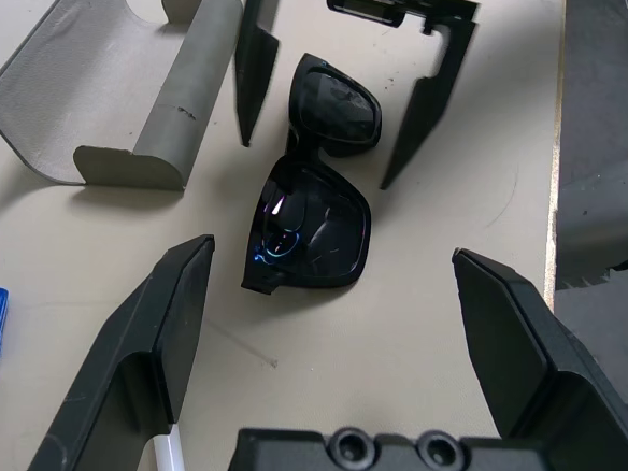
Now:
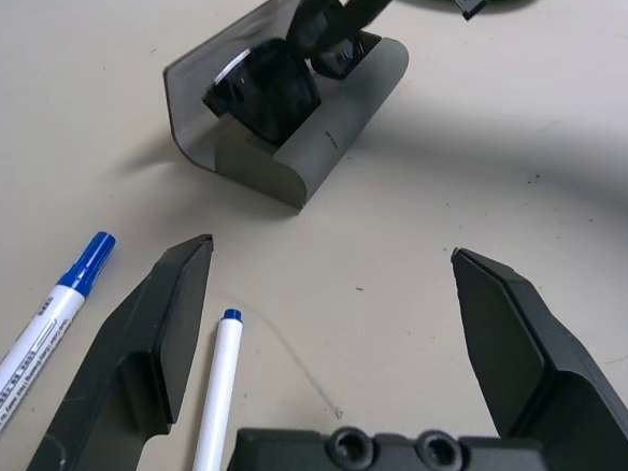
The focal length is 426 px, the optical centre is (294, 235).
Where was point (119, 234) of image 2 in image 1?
[9, 285]
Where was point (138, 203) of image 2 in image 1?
[17, 245]
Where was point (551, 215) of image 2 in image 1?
hidden
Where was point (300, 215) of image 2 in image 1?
[185, 196]
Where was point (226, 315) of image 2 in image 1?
hidden
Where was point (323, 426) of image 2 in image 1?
[268, 379]
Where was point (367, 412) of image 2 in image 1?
[302, 351]
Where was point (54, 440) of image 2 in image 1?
on the gripper
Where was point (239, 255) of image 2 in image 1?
[139, 257]
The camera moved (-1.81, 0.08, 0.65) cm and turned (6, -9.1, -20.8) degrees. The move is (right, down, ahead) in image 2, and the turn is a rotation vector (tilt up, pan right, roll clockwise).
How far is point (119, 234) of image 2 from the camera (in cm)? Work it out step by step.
Same point in image 1: (9, 285)
Lens distortion: small
With the camera's turn undone = (9, 285) rotated by (-6, 9.1, 20.8) degrees = (89, 238)
Disparity in x = 89 - 119 = -30 px
Pixels from centre = 89 - 294 = -205 px
Depth = (focal length · move right - pixels from centre · move ahead) / disparity = (426 · (-1.81) - (-205) · 0.65) / (-30) = (-771.06 - (-133.25)) / (-30) = -637.81 / (-30) = 21.3 cm
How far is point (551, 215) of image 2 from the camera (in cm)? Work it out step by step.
Same point in image 1: hidden, so can't triangulate
Estimated depth ≈ 22.4 cm
